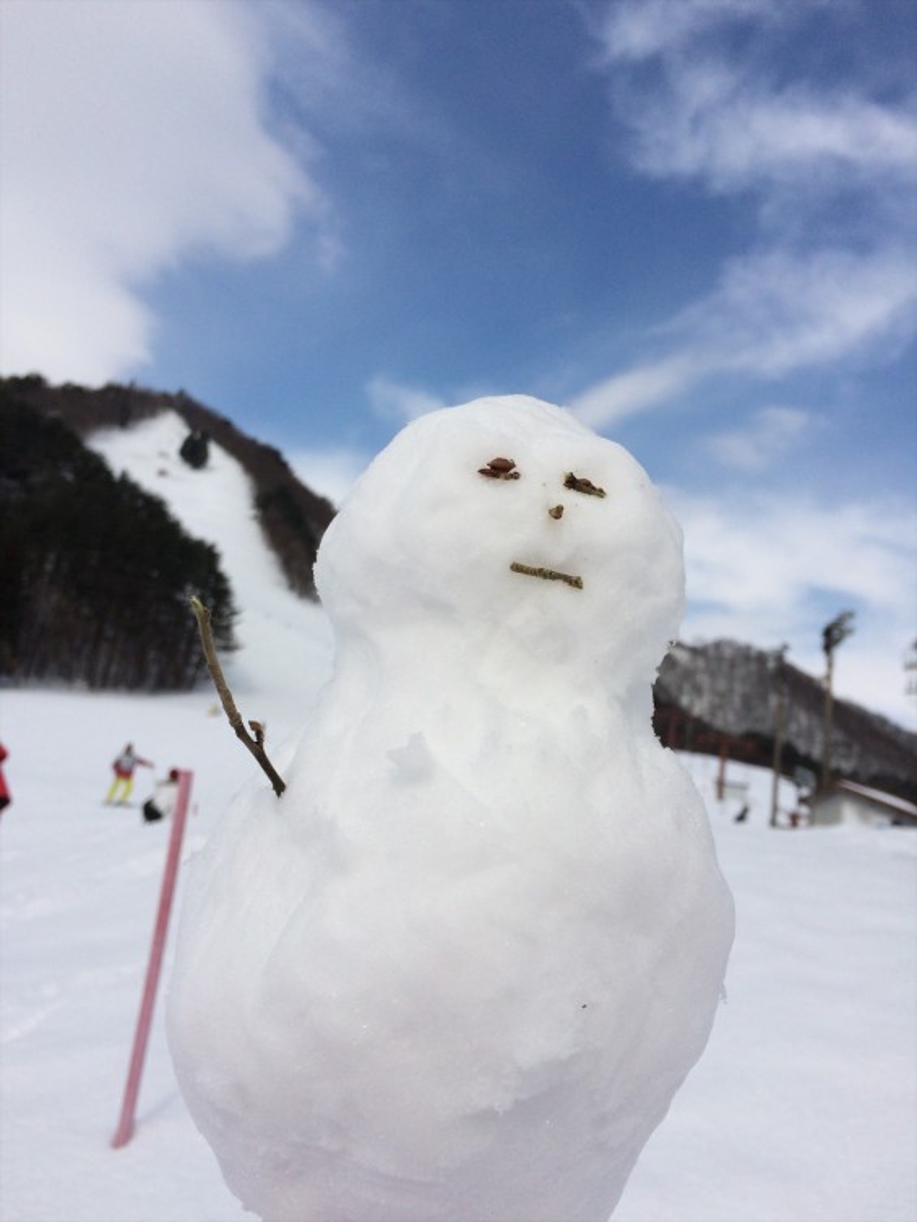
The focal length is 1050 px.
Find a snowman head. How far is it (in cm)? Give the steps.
Location: (508, 542)
Edge pixels: (340, 513), (680, 572)
Apparent size = sqrt((680 - 340)^2 + (572 - 513)^2) = 345 px
True size: about 10.7 cm
Depth = focal length * true size / apparent size = 1050 * 10.7 / 345 = 32.6 cm
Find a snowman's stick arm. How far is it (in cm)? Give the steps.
Location: (231, 703)
Edge pixels: (192, 598), (278, 796)
Apparent size = sqrt((278 - 192)^2 + (796 - 598)^2) = 216 px
True size: about 6.4 cm
Depth = focal length * true size / apparent size = 1050 * 6.4 / 216 = 31.1 cm
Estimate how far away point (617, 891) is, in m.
0.30
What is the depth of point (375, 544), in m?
0.33
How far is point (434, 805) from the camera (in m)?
0.30
